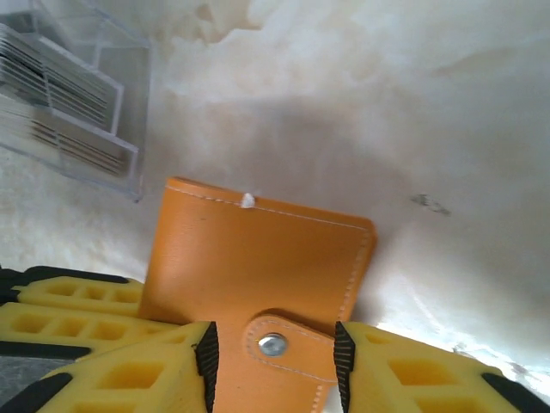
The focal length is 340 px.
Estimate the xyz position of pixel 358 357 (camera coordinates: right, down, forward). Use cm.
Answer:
(1.9, 3.3, 7.4)

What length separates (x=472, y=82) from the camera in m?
0.107

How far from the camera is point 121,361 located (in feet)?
0.231

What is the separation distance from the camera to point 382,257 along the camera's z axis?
129 mm

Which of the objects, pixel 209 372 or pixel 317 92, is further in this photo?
pixel 317 92

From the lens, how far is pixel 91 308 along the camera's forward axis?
0.124 metres

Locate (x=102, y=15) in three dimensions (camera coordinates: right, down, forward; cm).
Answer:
(-11.6, -13.0, 22.4)

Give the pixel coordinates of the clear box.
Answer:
(120, 173)

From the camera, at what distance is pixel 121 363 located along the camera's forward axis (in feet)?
0.231

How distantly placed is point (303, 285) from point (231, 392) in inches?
2.14

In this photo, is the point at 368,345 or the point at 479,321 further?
the point at 479,321

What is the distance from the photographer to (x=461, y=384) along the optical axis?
60 millimetres

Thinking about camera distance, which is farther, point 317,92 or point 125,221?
point 125,221

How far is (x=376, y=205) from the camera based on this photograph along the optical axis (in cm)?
12.9

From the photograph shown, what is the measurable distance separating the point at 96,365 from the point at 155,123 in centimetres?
16.3

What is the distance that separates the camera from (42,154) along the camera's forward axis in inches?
7.13

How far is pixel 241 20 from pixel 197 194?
9.5cm

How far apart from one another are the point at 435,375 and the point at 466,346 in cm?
5.7
